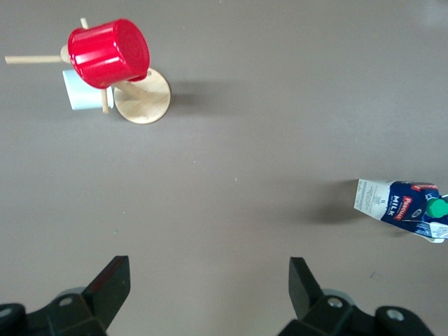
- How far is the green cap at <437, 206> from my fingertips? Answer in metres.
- 0.442 metres
